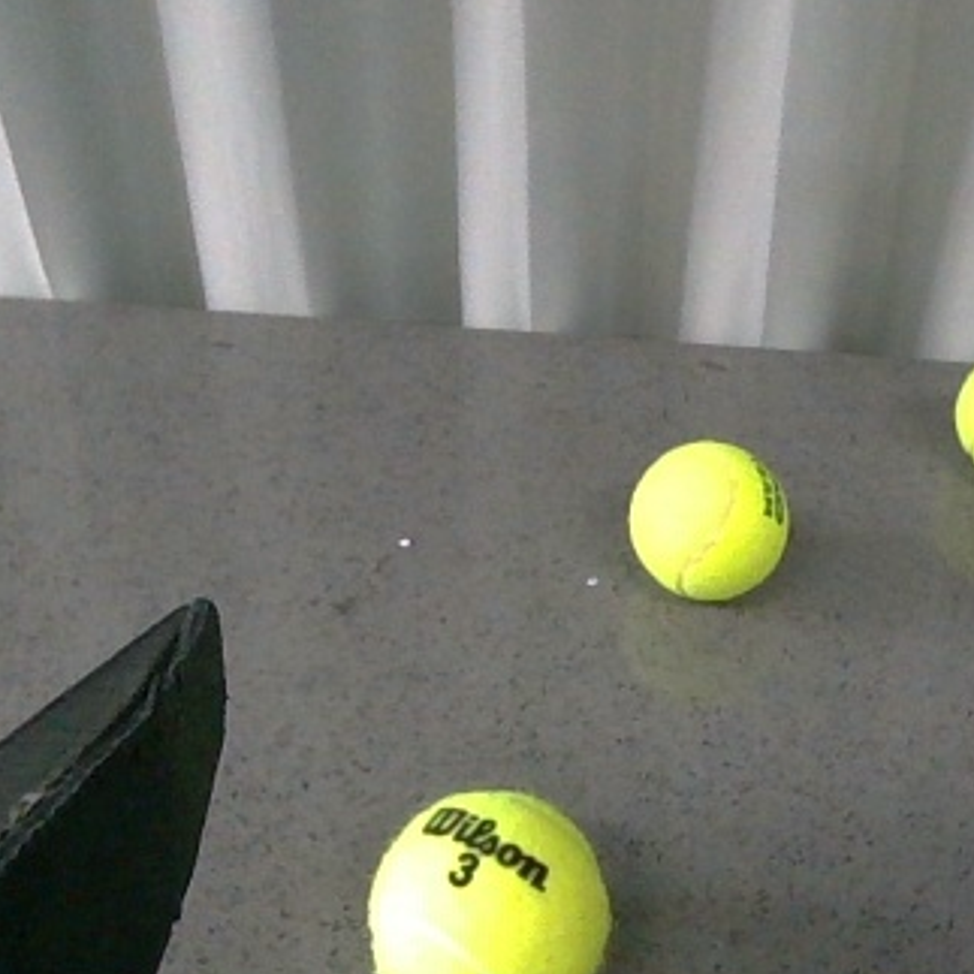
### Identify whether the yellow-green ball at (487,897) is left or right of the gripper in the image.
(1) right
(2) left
(2) left

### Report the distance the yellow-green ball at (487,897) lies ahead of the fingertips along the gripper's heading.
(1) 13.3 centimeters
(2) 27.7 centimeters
(1) 13.3 centimeters

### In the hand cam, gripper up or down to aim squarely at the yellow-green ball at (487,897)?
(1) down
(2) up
(1) down

